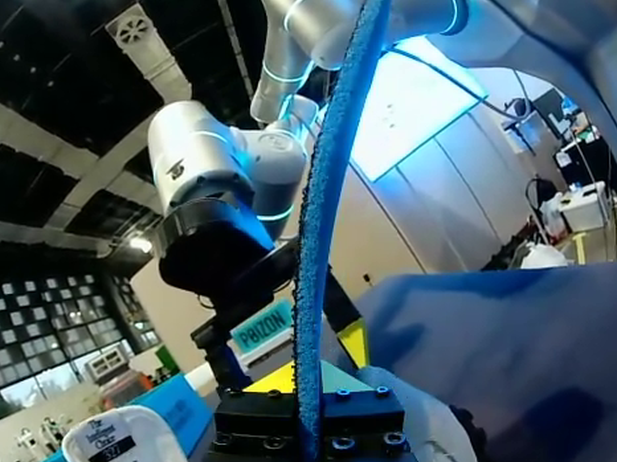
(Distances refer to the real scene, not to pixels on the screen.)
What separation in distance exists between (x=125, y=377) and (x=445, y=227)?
148.89 inches

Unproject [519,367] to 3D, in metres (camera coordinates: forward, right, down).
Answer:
(0.167, 0.182, 0.112)

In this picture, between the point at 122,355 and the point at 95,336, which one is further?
the point at 95,336

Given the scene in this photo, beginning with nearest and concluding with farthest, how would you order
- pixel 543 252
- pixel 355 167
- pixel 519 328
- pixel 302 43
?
pixel 519 328 → pixel 302 43 → pixel 543 252 → pixel 355 167

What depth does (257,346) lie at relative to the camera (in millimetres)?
1613

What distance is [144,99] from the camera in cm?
454.4

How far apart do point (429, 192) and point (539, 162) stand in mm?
1225

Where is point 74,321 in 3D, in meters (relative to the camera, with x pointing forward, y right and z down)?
(5.467, -6.549, 2.317)

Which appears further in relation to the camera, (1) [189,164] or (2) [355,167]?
(2) [355,167]

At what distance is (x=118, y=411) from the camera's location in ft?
0.37

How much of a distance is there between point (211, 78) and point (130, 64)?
1784 mm

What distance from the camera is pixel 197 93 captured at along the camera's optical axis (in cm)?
511.8

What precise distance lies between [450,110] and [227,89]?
5.33 m

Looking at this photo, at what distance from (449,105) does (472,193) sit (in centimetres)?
94.0

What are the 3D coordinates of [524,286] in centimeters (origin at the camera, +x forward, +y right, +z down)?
(27.1, 27.4, 6.3)

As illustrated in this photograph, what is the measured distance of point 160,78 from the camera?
14.115 ft

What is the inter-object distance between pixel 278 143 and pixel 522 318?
36.6 centimetres

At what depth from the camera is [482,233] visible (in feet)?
6.89

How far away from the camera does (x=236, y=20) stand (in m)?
4.01

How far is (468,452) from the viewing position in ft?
0.26

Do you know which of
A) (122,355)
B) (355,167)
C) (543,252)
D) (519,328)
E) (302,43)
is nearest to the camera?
(519,328)

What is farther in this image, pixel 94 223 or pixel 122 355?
pixel 94 223

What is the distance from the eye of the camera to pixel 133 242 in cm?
681.0
